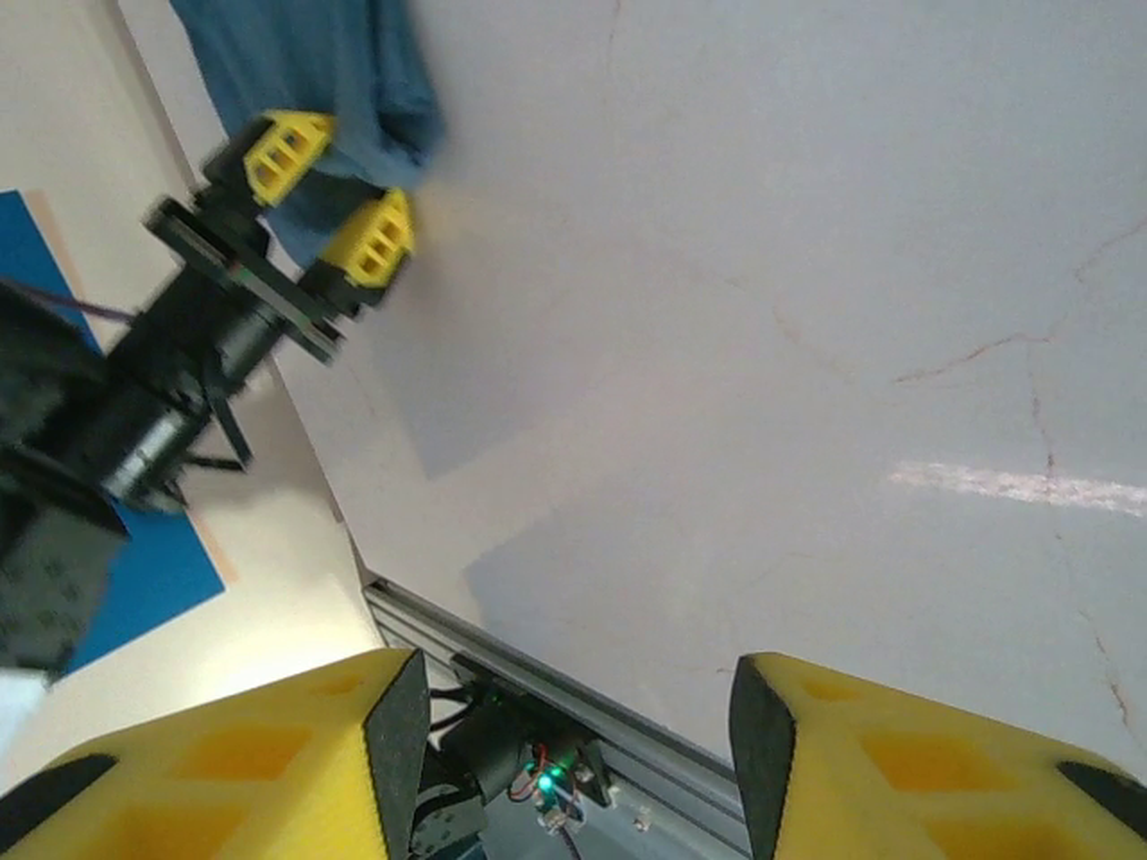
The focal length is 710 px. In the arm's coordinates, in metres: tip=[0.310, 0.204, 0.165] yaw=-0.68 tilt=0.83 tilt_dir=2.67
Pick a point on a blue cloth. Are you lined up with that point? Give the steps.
Blue cloth: at (341, 58)
Spot straight below the gripper: (1015, 330)
Gap right in the picture ≈ -0.285 m
Gap up in the picture ≈ 0.037 m
Picture right, in the arm's axes = (cos(yaw), sin(yaw)) = (cos(-0.68), sin(-0.68)) = (0.778, -0.629)
Picture up, in the arm's axes = (-sin(yaw), cos(yaw)) = (0.629, 0.778)
Move = gap right × picture right + gap up × picture up = -0.285 × (0.778, -0.629) + 0.037 × (0.629, 0.778) = (-0.198, 0.208) m
Target = tip + move = (0.310, 0.204) + (-0.198, 0.208) = (0.112, 0.412) m
Distance to move = √((-0.198)² + 0.208²) = 0.287 m
Lined up (within 0.02 m)? 0.287 ≥ 0.02, so no
